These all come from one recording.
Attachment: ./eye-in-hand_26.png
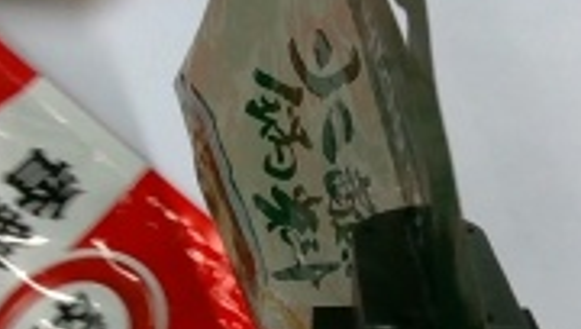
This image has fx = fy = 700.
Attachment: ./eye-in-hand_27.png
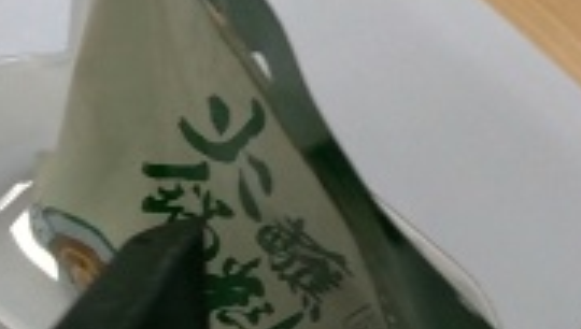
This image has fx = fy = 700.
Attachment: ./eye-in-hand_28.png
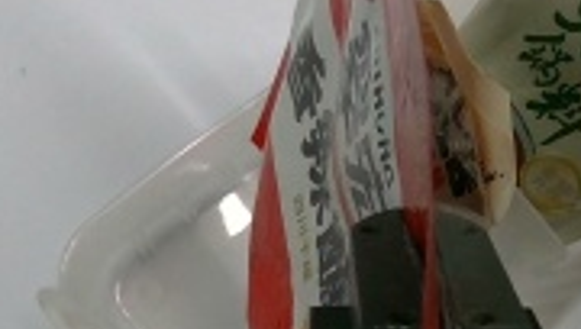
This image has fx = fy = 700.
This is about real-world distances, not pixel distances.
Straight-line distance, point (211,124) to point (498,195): 175 mm.
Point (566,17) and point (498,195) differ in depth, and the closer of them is point (498,195).
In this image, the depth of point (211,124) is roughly 347 mm.
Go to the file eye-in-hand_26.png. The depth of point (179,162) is 316 mm.
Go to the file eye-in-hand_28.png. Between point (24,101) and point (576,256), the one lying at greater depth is point (24,101).
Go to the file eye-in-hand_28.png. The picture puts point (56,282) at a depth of 313 mm.
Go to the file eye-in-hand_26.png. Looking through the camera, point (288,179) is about 145 mm away.
